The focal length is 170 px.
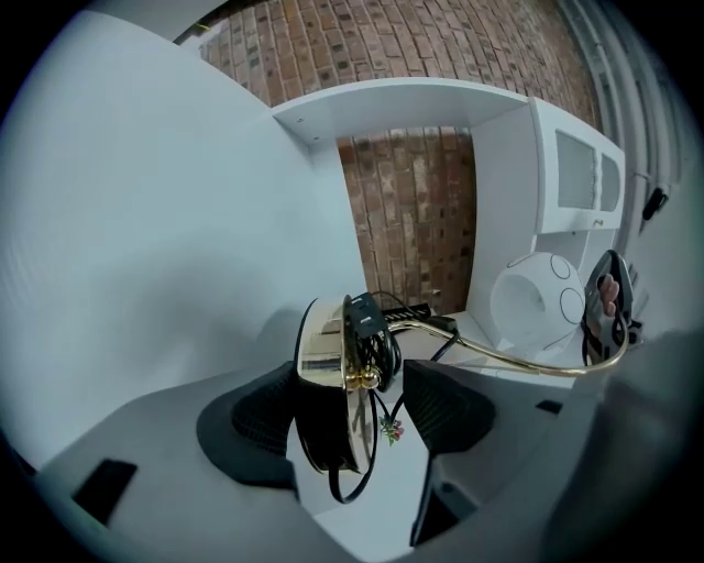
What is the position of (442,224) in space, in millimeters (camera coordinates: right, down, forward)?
(342, -214, 567)

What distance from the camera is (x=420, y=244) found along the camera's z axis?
0.61m

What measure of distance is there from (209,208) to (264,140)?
0.557ft

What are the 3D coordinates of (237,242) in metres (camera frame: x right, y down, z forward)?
(-0.124, -0.042, 0.156)

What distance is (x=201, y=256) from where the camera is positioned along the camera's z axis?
0.11 m

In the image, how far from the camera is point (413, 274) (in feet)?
2.23

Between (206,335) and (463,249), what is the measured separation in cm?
78.6

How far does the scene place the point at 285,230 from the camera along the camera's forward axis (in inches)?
10.28

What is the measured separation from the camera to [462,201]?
515 mm

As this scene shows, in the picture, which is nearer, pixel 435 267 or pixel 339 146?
pixel 339 146

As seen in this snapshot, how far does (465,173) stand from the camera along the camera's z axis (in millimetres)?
463

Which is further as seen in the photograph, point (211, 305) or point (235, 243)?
point (235, 243)

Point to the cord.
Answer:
[369,329]

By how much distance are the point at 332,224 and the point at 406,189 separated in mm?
286

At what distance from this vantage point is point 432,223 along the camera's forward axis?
1.862ft

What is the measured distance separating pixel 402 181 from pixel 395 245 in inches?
9.17

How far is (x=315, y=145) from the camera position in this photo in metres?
0.39
